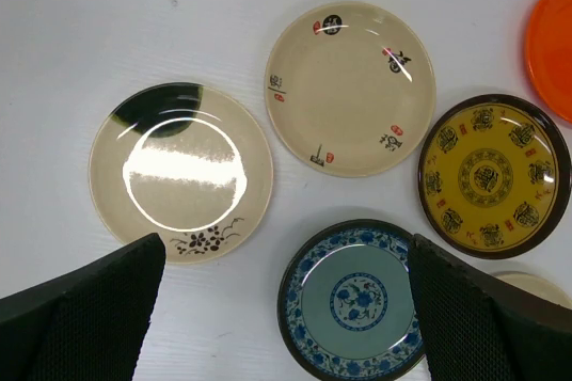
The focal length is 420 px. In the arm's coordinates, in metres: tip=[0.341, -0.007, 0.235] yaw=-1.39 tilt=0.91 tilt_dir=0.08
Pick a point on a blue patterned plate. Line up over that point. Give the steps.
Blue patterned plate: at (348, 322)
Where the gripper would land: (260, 216)
Offset right in the picture ≈ 0.080 m
Offset up in the picture ≈ -0.096 m
Picture right, in the arm's axes = (cos(yaw), sin(yaw)) = (cos(-1.39), sin(-1.39)) = (0.180, -0.984)
Picture up, in the arm's axes = (-sin(yaw), cos(yaw)) = (0.984, 0.180)
Move = offset right * picture right + offset up * picture up = 0.080 * (0.180, -0.984) + (-0.096) * (0.984, 0.180) = (-0.080, -0.096) m
New position = tip + move = (0.341, -0.007) + (-0.080, -0.096) = (0.261, -0.103) m
Distance to move = sqrt((-0.080)^2 + (-0.096)^2) = 0.125 m
Already lined up (within 0.02 m)? 0.125 >= 0.02, so no
